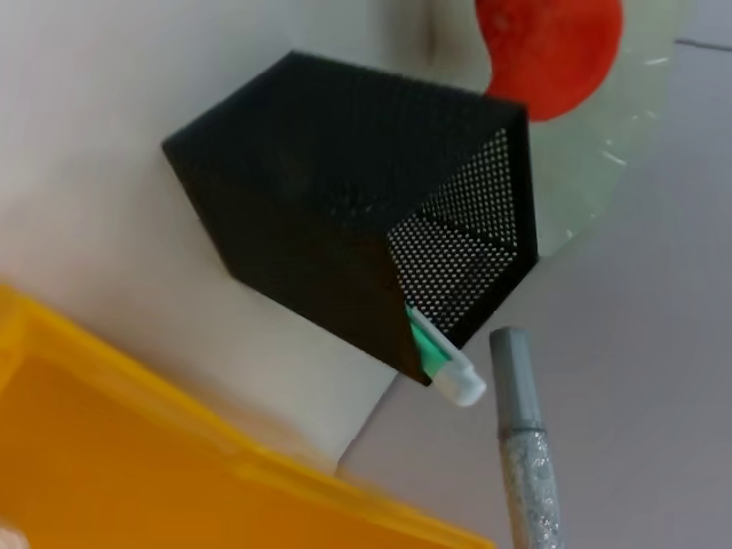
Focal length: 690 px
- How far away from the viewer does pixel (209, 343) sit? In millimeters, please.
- Roughly 305 mm.
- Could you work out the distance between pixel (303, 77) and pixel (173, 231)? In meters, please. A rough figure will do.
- Roughly 0.08 m.
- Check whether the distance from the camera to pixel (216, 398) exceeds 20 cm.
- Yes.
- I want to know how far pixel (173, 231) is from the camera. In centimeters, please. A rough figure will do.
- Roughly 27 cm.
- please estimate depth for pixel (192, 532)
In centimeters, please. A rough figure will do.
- Roughly 33 cm.
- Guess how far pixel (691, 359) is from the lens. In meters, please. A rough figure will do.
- Roughly 0.37 m.
